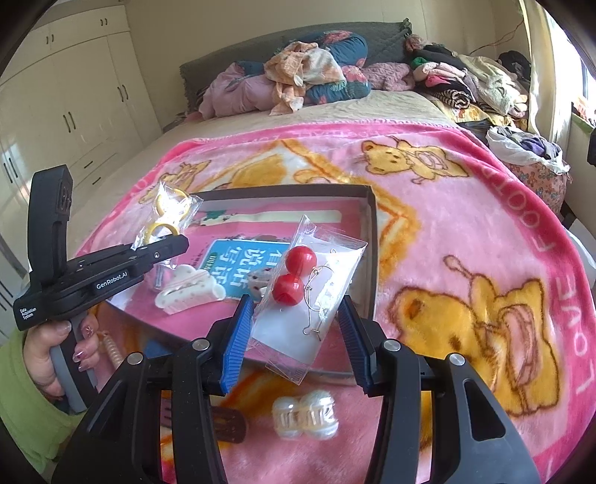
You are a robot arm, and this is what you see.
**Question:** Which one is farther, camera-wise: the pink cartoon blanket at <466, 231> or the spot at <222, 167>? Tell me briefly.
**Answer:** The spot at <222, 167> is farther.

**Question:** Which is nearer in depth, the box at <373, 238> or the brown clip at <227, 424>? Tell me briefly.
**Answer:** Should be the brown clip.

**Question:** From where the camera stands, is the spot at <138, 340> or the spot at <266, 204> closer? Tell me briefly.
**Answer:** The spot at <138, 340>.

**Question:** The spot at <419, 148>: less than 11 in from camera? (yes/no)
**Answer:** no

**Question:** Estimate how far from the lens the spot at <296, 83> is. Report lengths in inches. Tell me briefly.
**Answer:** That's 36 in.

